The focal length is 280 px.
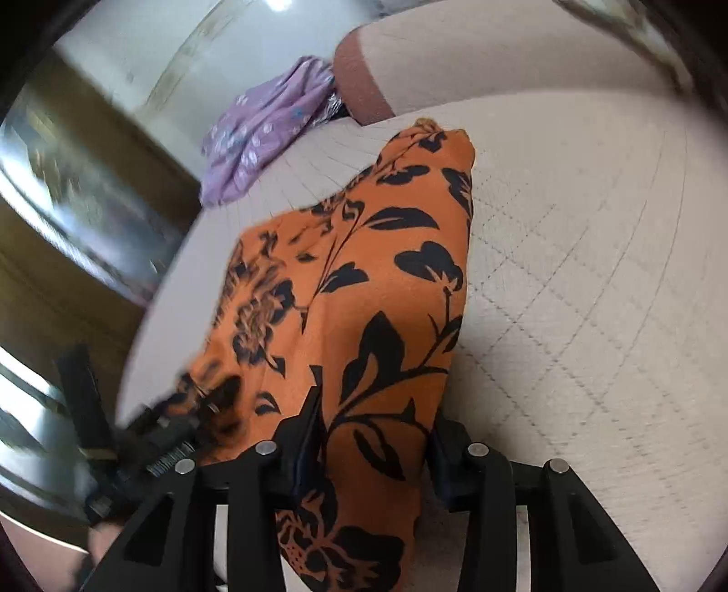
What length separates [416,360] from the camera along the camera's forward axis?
0.087m

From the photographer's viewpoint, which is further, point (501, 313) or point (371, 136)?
point (371, 136)

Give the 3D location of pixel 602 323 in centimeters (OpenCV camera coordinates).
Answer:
(13.6, 0.2, 12.0)

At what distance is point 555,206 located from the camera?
168 millimetres

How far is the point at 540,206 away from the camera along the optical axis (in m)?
0.175

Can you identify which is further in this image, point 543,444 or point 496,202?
point 496,202

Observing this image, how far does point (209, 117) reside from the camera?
745mm

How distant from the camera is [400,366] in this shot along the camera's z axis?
8.6 cm

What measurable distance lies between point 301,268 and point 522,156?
23.2 cm

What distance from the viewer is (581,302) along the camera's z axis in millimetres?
133

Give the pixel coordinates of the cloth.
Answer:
[364, 291]

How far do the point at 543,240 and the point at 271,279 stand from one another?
19.9cm

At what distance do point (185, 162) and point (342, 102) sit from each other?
2.839ft

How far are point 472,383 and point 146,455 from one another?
0.198 metres

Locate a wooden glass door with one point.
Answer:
(68, 218)

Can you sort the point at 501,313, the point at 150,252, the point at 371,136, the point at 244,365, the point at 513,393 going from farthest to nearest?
1. the point at 150,252
2. the point at 371,136
3. the point at 244,365
4. the point at 501,313
5. the point at 513,393

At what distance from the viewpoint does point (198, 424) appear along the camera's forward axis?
5.82 inches

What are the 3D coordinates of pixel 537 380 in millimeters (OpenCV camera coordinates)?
(91, 32, 128)

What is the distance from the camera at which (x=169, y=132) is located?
2.516 feet
